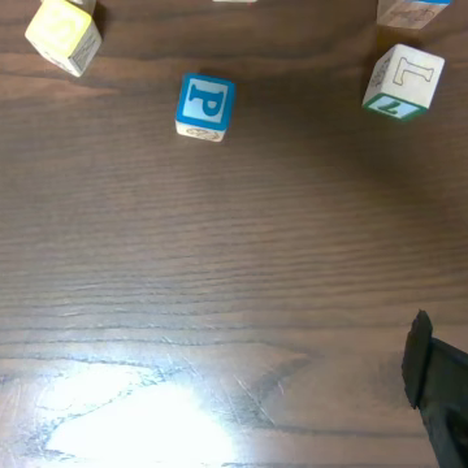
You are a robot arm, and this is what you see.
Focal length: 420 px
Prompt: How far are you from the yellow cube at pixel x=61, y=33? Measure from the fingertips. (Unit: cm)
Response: Around 22.4 cm, I'd say.

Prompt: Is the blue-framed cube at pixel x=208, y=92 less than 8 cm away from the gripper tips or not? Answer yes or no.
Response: No

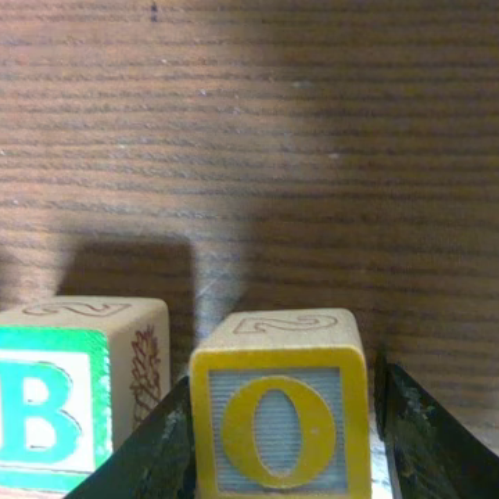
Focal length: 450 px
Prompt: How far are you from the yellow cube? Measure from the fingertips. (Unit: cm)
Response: Around 2.2 cm, I'd say.

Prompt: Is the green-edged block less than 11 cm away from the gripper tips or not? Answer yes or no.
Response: Yes

